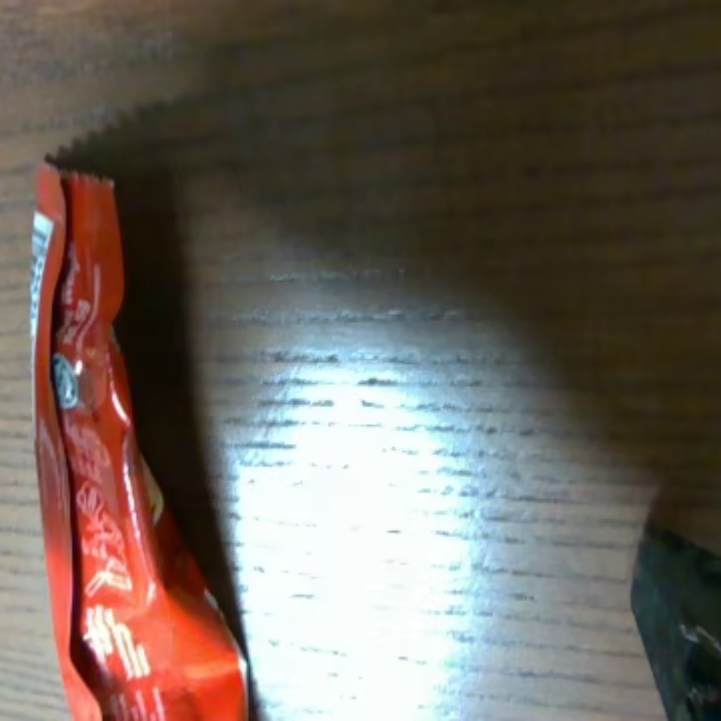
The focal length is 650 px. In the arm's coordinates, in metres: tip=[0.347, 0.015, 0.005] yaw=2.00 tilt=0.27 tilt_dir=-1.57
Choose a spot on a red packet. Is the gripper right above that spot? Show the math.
Red packet: at (147, 649)
Going straight down, the gripper lands at: (318, 529)
Offset right in the image: about -0.026 m
Offset up in the image: about -0.019 m
Image right, in the arm's axes = (cos(yaw), sin(yaw)) = (cos(2.00), sin(2.00)) = (-0.416, 0.909)
Image up, in the arm's axes = (-sin(yaw), cos(yaw)) = (-0.909, -0.416)
Move = offset right * image right + offset up * image up = -0.026 * (-0.416, 0.909) + (-0.019) * (-0.909, -0.416) = (0.028, -0.016) m
Goal = tip + move = (0.347, 0.015) + (0.028, -0.016) = (0.375, -0.001) m
Length of the move = sqrt(0.028^2 + (-0.016)^2) = 0.032 m
Lined up (within 0.02 m)? 0.032 >= 0.02, so no
